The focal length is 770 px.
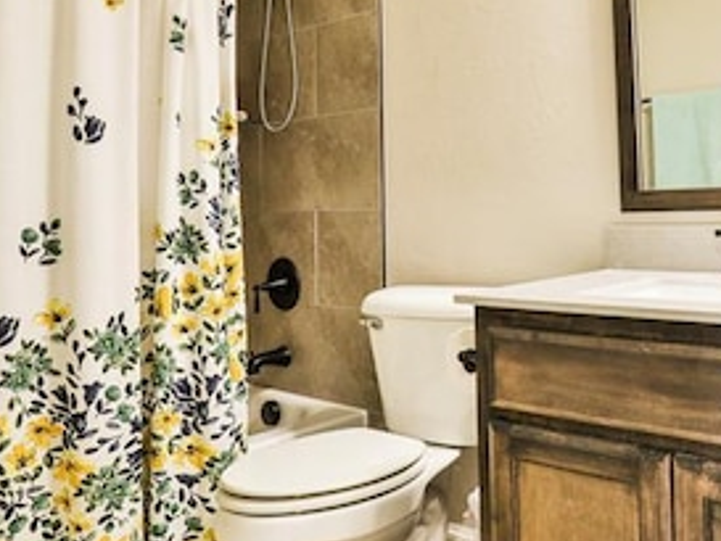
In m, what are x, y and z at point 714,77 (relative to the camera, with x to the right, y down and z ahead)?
(0.78, -0.42, 1.56)

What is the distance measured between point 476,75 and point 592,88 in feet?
1.21

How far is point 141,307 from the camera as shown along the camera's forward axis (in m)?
1.99

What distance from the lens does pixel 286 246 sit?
2.67 metres

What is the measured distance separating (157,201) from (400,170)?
0.66 m

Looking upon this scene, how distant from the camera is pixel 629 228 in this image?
66.2 inches

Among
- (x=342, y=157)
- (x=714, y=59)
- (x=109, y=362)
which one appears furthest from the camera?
(x=342, y=157)

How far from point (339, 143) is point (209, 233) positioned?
590 mm

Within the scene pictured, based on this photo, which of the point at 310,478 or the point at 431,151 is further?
the point at 431,151

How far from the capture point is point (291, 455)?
1.82 metres

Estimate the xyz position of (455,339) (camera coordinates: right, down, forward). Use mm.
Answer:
(239, 159, 1896)

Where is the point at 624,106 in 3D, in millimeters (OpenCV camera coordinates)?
(611, -376, 1683)

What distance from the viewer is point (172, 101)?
6.45ft

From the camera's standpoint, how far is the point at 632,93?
1.66 meters

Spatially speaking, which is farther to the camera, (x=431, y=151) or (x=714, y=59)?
(x=431, y=151)

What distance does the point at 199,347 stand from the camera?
2032 mm

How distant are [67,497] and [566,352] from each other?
1.17 meters

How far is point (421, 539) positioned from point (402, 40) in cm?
134

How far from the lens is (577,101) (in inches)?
70.9

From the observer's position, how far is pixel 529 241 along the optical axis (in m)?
1.95

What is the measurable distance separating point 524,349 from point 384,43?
125 cm

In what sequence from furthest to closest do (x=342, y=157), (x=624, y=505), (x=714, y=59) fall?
(x=342, y=157)
(x=714, y=59)
(x=624, y=505)

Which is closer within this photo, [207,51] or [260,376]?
[207,51]
